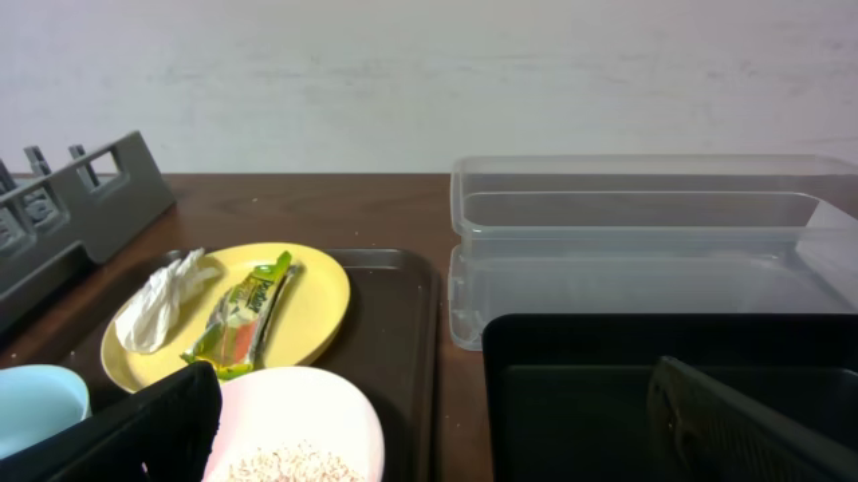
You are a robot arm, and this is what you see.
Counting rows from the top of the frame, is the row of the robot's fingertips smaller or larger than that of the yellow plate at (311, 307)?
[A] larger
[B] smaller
[A] larger
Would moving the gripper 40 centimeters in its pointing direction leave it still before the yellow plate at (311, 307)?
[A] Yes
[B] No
[B] No
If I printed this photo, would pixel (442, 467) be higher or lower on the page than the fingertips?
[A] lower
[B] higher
[A] lower
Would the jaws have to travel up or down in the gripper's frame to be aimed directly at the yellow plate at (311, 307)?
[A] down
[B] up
[A] down
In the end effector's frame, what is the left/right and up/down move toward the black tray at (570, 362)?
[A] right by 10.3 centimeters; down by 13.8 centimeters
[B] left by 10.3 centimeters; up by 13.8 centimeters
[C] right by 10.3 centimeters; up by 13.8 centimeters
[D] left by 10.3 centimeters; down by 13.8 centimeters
[A] right by 10.3 centimeters; down by 13.8 centimeters
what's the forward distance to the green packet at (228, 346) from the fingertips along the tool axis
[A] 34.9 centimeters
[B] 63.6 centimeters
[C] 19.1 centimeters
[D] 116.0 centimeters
[C] 19.1 centimeters
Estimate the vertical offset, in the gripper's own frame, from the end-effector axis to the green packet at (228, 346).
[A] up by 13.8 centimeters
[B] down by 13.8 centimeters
[B] down by 13.8 centimeters
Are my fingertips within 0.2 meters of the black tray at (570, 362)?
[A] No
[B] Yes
[A] No
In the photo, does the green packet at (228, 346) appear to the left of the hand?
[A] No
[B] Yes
[B] Yes
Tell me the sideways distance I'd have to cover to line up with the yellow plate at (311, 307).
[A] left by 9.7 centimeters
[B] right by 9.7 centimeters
[A] left by 9.7 centimeters
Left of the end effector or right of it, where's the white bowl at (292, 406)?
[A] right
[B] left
[B] left
